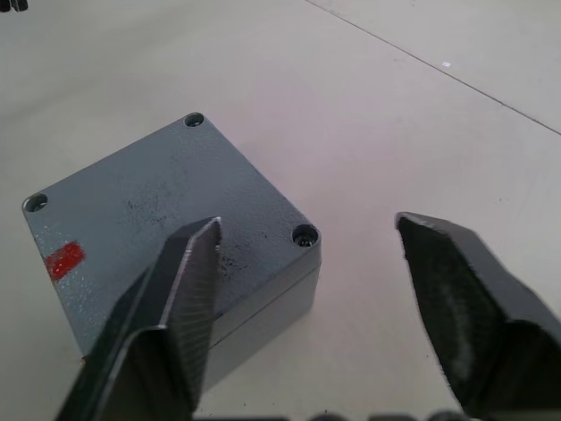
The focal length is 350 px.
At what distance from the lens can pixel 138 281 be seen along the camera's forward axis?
2.90 inches

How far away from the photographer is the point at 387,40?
0.252 metres

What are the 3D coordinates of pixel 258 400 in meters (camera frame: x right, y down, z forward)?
(-0.008, 0.069, 0.126)

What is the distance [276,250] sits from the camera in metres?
0.100

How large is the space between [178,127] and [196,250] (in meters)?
0.065

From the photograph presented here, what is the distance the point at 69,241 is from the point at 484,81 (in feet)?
0.794

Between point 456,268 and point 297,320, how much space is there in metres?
0.082

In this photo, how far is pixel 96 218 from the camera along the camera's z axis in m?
0.111

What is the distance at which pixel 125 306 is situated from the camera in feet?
0.217

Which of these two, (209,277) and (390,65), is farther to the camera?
(390,65)

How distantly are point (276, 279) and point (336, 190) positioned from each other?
3.44 inches

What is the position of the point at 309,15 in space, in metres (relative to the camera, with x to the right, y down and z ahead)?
(0.023, -0.157, 0.279)

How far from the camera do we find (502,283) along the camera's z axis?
0.206 ft

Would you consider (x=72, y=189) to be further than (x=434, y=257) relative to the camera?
Yes

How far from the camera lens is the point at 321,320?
0.140 m

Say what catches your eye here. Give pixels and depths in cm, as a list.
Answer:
- lid [163,206]: 11.2 cm

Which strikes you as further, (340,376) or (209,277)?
(340,376)

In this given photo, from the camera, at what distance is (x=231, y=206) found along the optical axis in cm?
11.0
